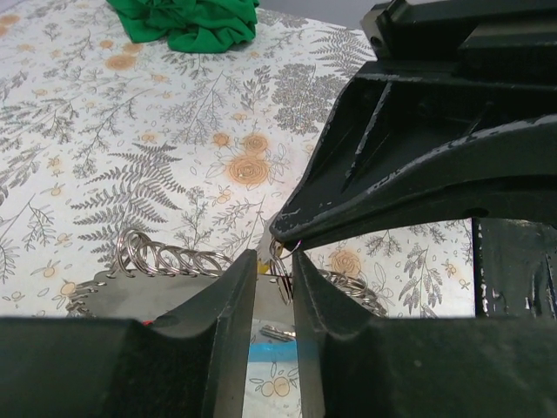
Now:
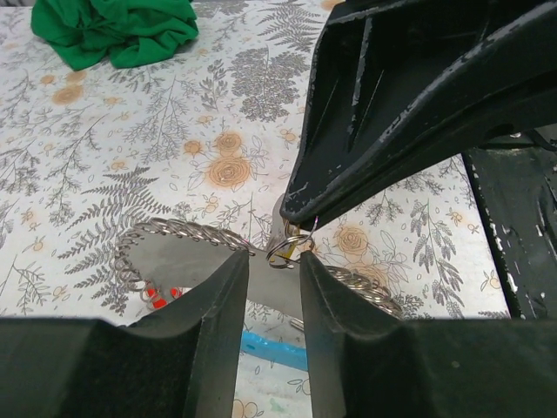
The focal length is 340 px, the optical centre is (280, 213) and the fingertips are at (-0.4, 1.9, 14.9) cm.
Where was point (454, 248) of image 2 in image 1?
[441, 298]
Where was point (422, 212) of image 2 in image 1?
[419, 256]
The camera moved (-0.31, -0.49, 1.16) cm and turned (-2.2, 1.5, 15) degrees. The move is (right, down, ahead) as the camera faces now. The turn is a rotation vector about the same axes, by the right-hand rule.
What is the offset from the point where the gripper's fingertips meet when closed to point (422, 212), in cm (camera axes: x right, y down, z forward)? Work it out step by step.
Same point in image 1: (419, 256)
Lens distortion: small
Without the rotation = (419, 256) rotated by (2.2, -1.5, -15) degrees = (413, 207)
Parallax in x = 413 - 422 = -9 px, too small to triangulate
Estimated depth ≈ 30.2 cm
Right of the camera = (x - centre x) · depth / focal length = (422 - 280) · 30.2 / 340 = 12.6 cm
Down from the camera = (y - centre y) · depth / focal length = (212 - 213) · 30.2 / 340 = -0.1 cm
Offset = (right, down, depth) - fingertips = (12.6, -0.1, 30.2) - (-0.4, 1.9, 14.9) = (13.0, -2.0, 15.3) cm
Between the fingers? no
